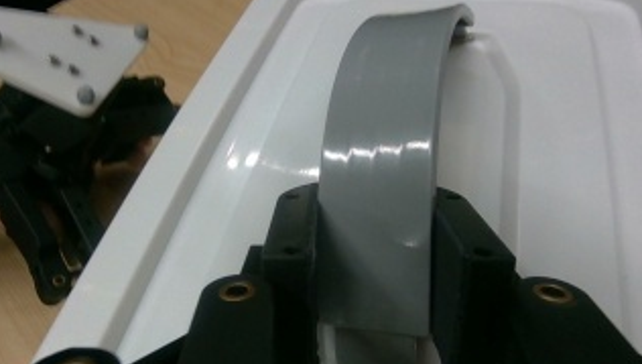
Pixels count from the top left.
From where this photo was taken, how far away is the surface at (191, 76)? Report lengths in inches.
15.4 in
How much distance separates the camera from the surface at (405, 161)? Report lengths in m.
0.093 m
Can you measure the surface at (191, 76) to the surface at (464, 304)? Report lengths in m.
0.363 m
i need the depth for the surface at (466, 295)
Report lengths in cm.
7.3 cm
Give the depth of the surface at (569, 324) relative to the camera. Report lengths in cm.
6.3 cm
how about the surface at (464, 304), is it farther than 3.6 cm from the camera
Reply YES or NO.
YES
